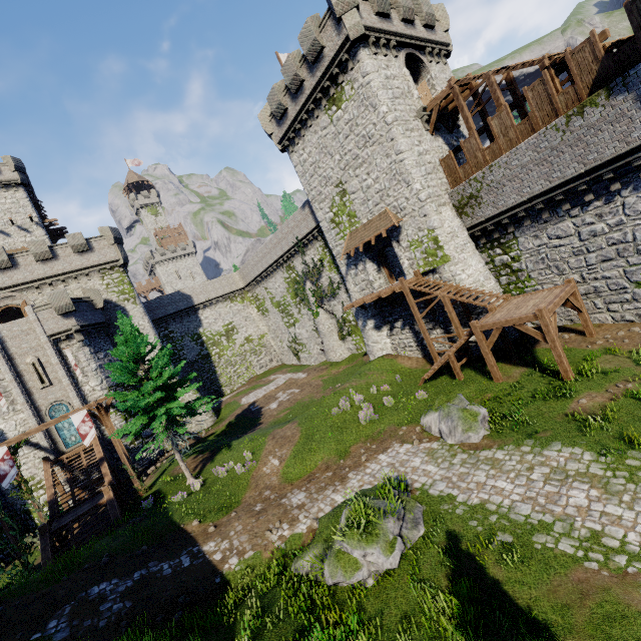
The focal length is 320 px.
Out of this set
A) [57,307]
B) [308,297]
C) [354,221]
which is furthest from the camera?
[308,297]

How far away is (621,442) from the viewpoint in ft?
29.5

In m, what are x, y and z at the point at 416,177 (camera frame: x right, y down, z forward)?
(5.74, -8.57, 19.25)

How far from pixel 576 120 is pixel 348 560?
61.1 ft

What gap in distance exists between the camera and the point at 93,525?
16875 mm

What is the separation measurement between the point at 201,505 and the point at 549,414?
1619cm

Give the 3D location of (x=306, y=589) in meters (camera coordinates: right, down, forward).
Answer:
(-0.40, 7.93, 9.45)

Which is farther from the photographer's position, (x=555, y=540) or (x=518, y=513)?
(x=518, y=513)

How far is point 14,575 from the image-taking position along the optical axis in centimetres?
1645

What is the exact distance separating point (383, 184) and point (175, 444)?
830 inches

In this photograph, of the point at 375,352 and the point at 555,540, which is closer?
the point at 555,540

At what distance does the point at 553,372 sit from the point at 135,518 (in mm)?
21713

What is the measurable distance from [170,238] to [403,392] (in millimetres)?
76777

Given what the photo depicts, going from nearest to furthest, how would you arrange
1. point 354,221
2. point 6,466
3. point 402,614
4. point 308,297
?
point 402,614
point 6,466
point 354,221
point 308,297

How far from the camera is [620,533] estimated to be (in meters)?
7.27

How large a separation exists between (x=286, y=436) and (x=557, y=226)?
18714 millimetres

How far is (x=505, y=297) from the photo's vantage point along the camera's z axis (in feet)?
57.6

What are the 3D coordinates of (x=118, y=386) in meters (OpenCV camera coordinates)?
(-18.60, 6.04, 29.53)

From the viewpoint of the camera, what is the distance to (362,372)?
961 inches

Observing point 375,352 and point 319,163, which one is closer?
point 319,163

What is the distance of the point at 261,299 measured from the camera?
4703cm

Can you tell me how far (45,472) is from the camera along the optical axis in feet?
72.2

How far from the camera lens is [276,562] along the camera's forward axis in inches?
435
